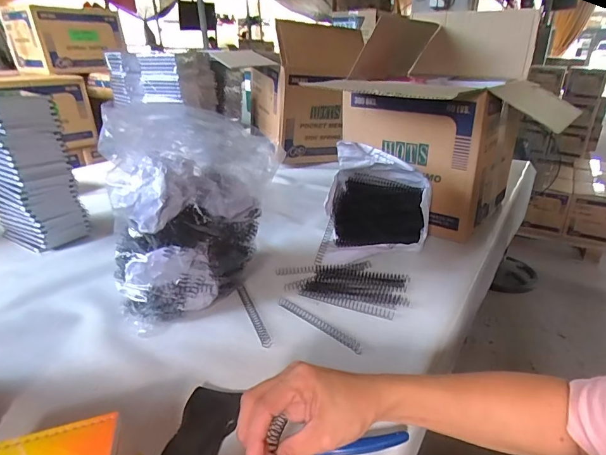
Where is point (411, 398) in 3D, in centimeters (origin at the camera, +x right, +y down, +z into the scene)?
(9.3, 14.6, 31.7)

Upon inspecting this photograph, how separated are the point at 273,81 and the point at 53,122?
0.56 m

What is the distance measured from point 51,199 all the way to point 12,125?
0.448 feet

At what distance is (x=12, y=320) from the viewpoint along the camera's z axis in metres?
0.59

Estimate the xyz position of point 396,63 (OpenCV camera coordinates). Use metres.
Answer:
(0.228, -0.399, 0.910)

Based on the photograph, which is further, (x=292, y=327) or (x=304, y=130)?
(x=304, y=130)

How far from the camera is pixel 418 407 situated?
0.32 m

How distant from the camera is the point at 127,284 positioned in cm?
56.4

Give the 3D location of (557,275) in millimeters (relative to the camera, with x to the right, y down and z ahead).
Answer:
(1351, 254, 1896)

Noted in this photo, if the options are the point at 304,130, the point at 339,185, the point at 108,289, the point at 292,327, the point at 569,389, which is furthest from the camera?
the point at 304,130

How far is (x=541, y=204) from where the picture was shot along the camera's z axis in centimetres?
197.9

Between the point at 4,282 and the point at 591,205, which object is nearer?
the point at 4,282

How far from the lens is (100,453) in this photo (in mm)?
304

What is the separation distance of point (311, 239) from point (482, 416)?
0.51 m

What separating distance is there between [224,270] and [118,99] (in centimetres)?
83.6

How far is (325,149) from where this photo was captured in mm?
1181

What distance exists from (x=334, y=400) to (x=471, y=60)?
0.87 m

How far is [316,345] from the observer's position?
0.50 m

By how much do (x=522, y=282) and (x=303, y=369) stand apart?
190.3cm

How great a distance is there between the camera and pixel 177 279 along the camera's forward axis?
1.821 feet

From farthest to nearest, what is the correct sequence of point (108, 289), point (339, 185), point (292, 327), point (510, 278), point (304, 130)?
1. point (510, 278)
2. point (304, 130)
3. point (339, 185)
4. point (108, 289)
5. point (292, 327)

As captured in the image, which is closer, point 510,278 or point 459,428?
point 459,428

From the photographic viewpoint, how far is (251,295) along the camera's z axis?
0.61 meters
